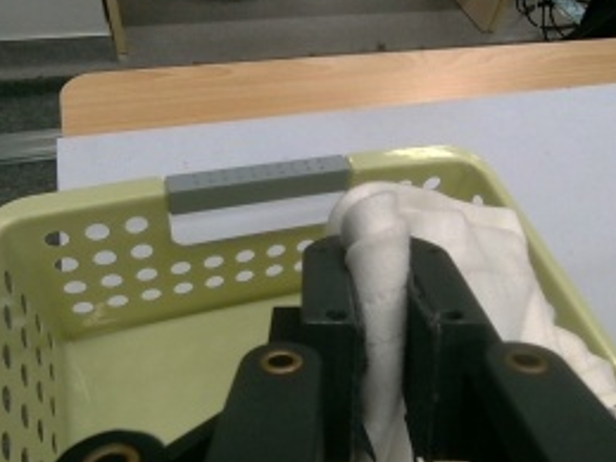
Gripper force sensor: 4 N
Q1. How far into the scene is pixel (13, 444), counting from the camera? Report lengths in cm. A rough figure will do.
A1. Approximately 16 cm.

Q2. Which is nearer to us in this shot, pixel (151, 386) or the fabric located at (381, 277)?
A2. The fabric located at (381, 277).

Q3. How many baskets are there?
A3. One basket.

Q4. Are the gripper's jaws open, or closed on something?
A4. The gripper is closed on a piece of white cloth.

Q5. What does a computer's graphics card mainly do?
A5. It mainly produces the images that are shown on the screen.

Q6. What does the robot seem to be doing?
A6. It seems to be moving a white cloth into or out of a green basket.

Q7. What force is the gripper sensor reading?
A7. The gripper force sensor reads 4 N.

